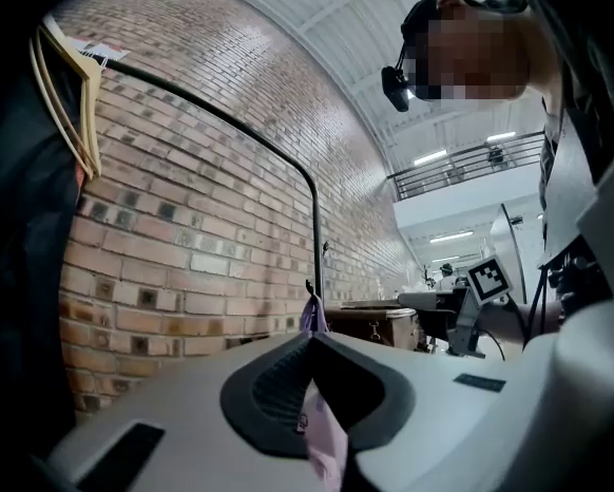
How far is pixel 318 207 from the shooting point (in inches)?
21.35

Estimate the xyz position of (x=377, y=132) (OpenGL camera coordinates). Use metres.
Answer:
(2.089, 3.489, -4.040)

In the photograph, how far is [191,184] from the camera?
0.44m

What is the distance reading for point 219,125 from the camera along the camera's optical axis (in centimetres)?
54.4

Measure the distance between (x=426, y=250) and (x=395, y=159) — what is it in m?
3.34

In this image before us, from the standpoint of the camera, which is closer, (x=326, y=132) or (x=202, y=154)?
(x=202, y=154)

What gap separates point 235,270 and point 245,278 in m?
0.04

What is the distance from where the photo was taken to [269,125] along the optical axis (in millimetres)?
773

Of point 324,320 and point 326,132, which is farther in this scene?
point 326,132

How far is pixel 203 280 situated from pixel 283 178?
0.59 meters

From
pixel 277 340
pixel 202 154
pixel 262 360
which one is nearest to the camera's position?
pixel 262 360

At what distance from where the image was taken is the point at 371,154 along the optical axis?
9.594ft

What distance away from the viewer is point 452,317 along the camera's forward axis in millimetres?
187

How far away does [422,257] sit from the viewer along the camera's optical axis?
15.397 feet

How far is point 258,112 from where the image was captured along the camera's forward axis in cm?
73.1

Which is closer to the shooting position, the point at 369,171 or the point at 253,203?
the point at 253,203

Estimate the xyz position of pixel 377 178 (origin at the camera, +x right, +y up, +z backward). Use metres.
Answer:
(1.259, 1.230, -2.628)

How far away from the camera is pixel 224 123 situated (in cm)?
56.0

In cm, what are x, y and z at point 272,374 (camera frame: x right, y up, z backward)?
(-1.8, -6.3, -6.5)

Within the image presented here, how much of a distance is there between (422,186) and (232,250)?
171.24 inches

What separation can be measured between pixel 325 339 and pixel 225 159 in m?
0.69

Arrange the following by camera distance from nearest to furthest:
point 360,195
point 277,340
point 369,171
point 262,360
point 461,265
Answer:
point 262,360
point 277,340
point 360,195
point 369,171
point 461,265

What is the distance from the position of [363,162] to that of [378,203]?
0.66 m
